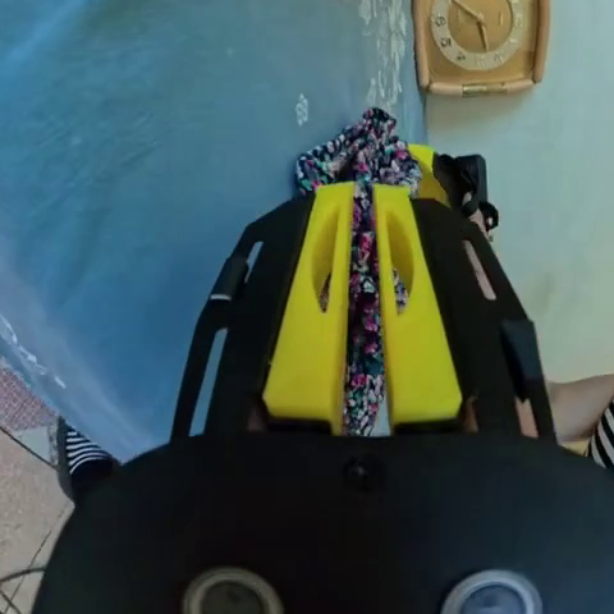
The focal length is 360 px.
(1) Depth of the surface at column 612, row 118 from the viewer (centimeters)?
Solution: 88.3cm.
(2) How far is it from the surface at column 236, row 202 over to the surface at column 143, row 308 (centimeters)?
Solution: 7.6cm.
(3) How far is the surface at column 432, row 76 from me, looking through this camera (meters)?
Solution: 0.917m.
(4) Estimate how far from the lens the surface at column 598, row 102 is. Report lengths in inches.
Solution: 34.2in.
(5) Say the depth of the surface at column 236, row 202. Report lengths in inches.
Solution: 7.1in.
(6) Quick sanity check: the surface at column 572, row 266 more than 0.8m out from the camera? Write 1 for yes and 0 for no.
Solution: 1
